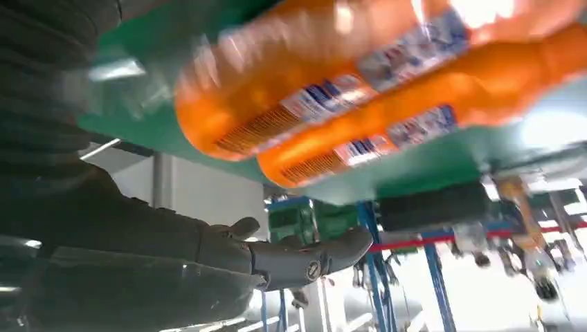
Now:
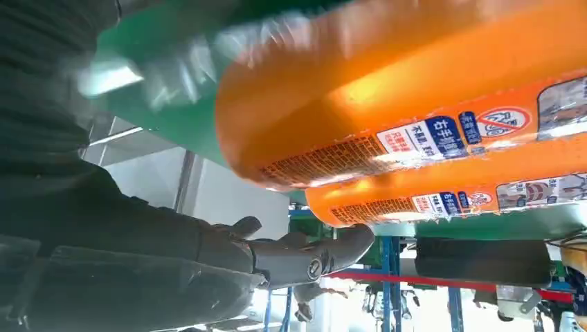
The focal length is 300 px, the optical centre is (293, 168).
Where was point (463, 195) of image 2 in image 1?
[370, 142]
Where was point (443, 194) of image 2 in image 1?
[356, 144]
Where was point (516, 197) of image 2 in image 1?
[405, 137]
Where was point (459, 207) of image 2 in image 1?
[371, 152]
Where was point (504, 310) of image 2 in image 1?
[464, 248]
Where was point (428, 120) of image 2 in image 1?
[311, 92]
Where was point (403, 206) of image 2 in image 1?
[333, 159]
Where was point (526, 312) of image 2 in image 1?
[480, 245]
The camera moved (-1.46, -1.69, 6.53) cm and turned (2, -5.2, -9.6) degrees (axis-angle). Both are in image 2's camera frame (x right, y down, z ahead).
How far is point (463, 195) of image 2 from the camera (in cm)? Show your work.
Match in image 1: (370, 142)
Lens distortion: small
Without the rotation = (370, 142) rotated by (-2, 5.2, 9.6) degrees = (402, 168)
Shift in x = 402 - 463 = -61 px
Pixels from centre = 402 - 293 = 109 px
Depth = (focal length * move right - pixels from centre * move ahead) / shift = (300 * (-1.46) - 109 * 6.53) / (-61) = (-438 - 711.77) / (-61) = -1149.77 / (-61) = 18.8 cm
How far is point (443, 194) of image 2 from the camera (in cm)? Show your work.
Match in image 1: (356, 144)
Lens distortion: small
Without the rotation = (356, 144) rotated by (-2, 5.2, 9.6) degrees = (387, 167)
Shift in x = 387 - 443 = -56 px
Pixels from centre = 387 - 293 = 94 px
Depth = (focal length * move right - pixels from centre * move ahead) / shift = (300 * (-1.46) - 94 * 6.53) / (-56) = (-438 - 613.82) / (-56) = -1051.82 / (-56) = 18.8 cm
